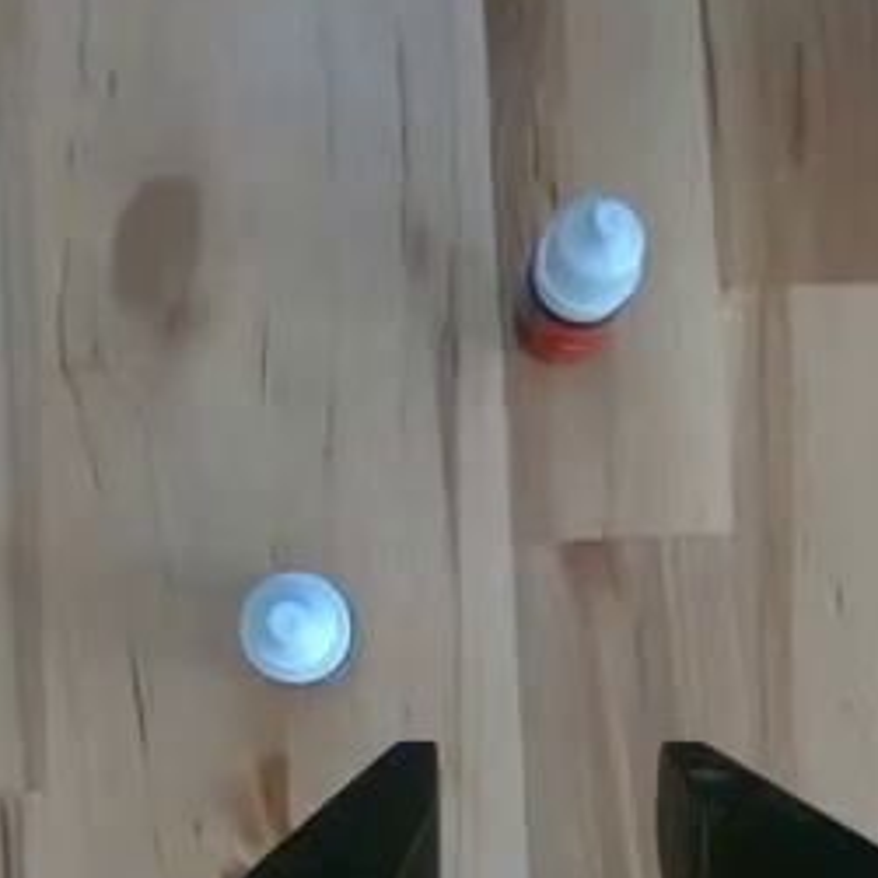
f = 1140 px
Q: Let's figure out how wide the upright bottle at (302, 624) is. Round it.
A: Around 2 cm, I'd say.
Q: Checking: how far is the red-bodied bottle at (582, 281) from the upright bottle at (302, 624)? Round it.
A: 7 cm
